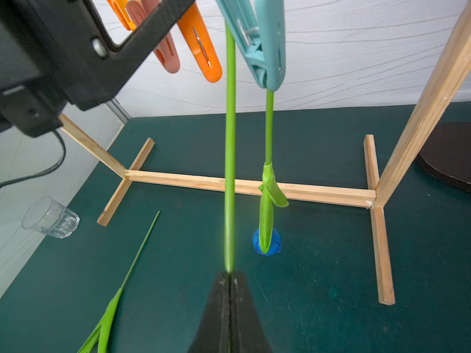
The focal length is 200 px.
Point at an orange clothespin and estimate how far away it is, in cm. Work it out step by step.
Position in the image: (190, 24)
Opposite edges: (189, 49), (210, 39)
Apparent size = sqrt((210 - 189)**2 + (49 - 39)**2) = 23 px
True size ~ 1.6 cm
Distance from the camera = focal length * true size / apparent size = 200 * 1.6 / 23 = 13.9 cm
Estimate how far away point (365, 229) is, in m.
0.331
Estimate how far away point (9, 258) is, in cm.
56.7
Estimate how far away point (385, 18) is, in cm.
35.0
